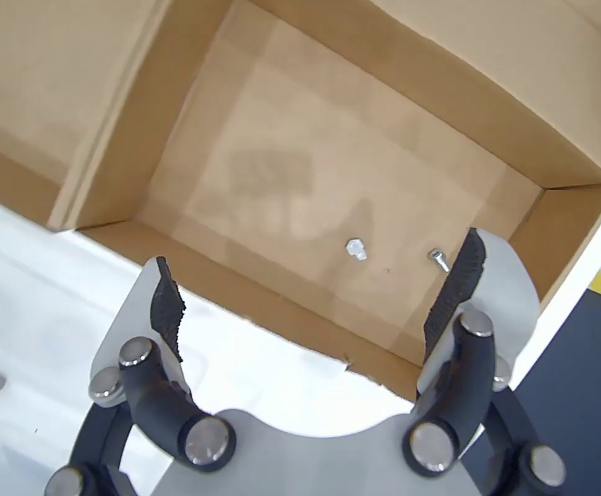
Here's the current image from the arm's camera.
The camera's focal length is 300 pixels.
Q1. Give me the depth of pixel (477, 71).
A1. 6.7 inches

Q2. Give me the depth of pixel (504, 205).
A2. 9.7 inches

Q3. Give me the depth of pixel (13, 44).
A3. 9.3 inches

Q4. Give me the depth of pixel (25, 338).
A4. 11.7 inches

Q5. Give me the depth of pixel (489, 47).
A5. 6.9 inches

Q6. Give me the depth of pixel (401, 122).
A6. 9.3 inches

Q7. camera to pixel (434, 297) distance pls
A7. 10.4 inches

Q8. Measure the straight-line distance from pixel (477, 71) to pixel (401, 122).
A8. 2.9 inches

